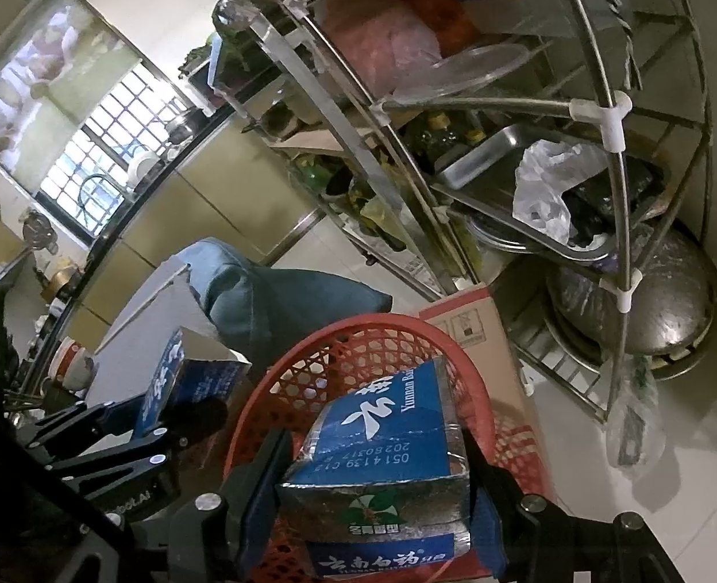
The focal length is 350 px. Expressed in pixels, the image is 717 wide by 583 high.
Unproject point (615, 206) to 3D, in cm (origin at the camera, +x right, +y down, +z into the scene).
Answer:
(20.0, -7.5, 22.0)

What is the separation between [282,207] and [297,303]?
133.8 cm

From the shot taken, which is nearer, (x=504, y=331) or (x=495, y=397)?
(x=495, y=397)

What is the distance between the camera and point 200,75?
1.388 metres

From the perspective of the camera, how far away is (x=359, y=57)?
465 mm

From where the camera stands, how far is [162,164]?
4.957 feet

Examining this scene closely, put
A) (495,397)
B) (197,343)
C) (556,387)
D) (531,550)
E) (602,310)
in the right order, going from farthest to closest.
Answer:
(556,387), (602,310), (495,397), (197,343), (531,550)

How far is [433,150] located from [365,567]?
79.3cm

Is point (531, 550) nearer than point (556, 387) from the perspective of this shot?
Yes

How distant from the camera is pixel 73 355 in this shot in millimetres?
619

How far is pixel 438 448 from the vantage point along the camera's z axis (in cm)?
9.1

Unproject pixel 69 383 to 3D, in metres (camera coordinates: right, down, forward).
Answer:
(-0.680, 0.184, 0.602)

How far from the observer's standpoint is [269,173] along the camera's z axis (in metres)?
1.622

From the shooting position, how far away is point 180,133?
1.644 m

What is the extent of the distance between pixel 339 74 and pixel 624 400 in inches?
22.81

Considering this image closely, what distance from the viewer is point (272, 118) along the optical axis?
874 millimetres

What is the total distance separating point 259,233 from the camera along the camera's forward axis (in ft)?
5.680

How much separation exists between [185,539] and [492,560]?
0.237 ft

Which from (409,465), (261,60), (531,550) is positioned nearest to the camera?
(531,550)

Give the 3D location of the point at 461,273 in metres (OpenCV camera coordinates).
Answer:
(0.196, -0.036, 0.662)

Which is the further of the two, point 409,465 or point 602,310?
point 602,310

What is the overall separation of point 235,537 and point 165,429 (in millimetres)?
98

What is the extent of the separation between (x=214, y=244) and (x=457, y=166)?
416 mm
